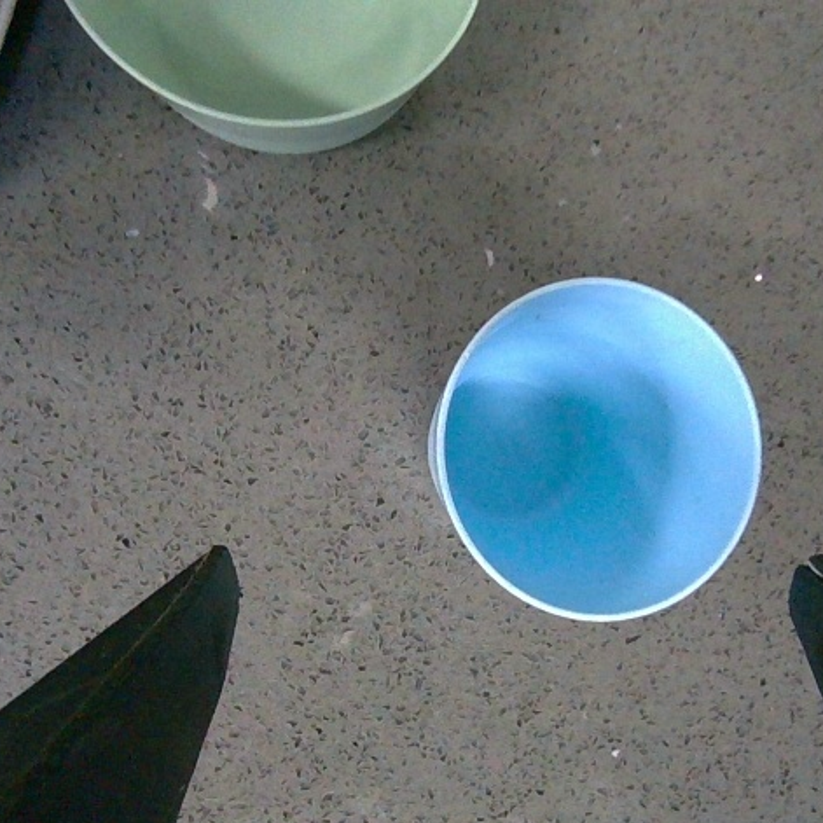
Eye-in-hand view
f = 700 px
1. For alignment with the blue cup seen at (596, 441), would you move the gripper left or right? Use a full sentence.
With respect to the fingers, the blue cup seen at (596, 441) is located on the right.
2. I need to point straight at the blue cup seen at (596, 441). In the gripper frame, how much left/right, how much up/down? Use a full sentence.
Aligning the claw with the blue cup seen at (596, 441) in the gripper frame takes 1.6 in to the right and 1.9 in down.
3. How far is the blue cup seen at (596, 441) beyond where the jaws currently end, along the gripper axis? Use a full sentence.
Measured along the approach axis, the fingertips are short of the blue cup seen at (596, 441) by 4.7 in.
